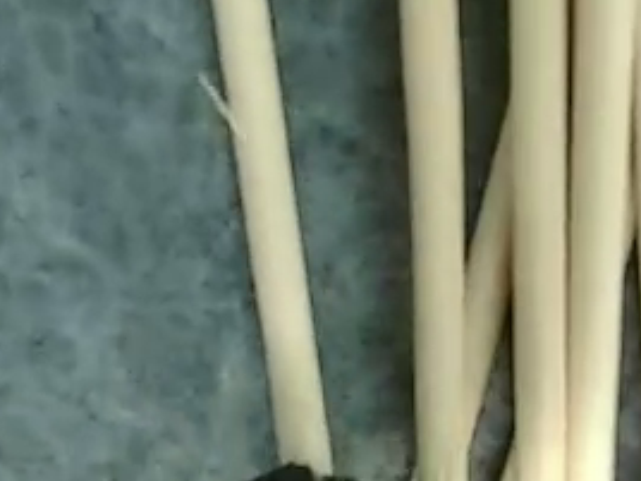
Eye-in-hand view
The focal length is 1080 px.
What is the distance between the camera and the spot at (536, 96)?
The spot at (536, 96) sits about 11.5 centimetres away.

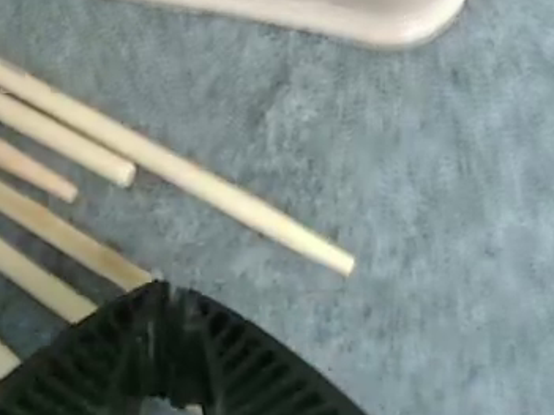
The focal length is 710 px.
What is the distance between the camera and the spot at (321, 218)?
The spot at (321, 218) sits about 15.3 centimetres away.

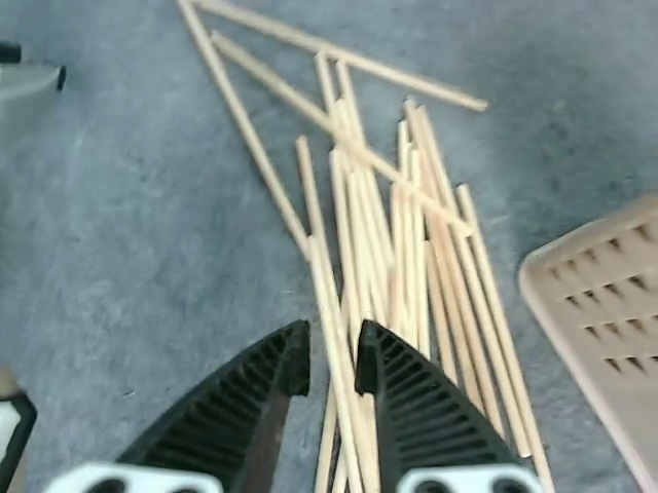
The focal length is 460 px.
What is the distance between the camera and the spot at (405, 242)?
The spot at (405, 242) sits about 24.8 centimetres away.

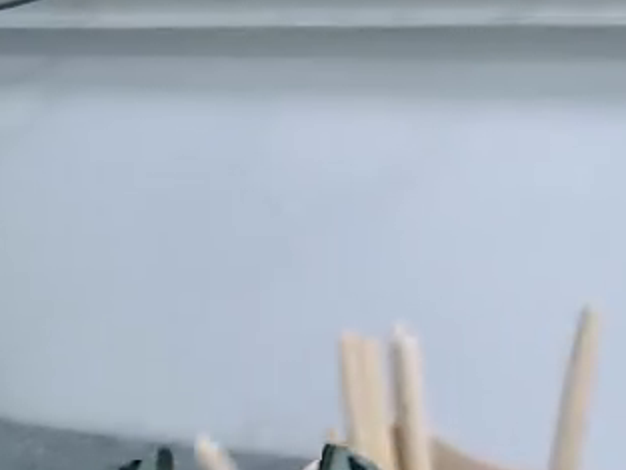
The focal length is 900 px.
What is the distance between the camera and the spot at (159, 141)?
The spot at (159, 141) sits about 46.8 centimetres away.

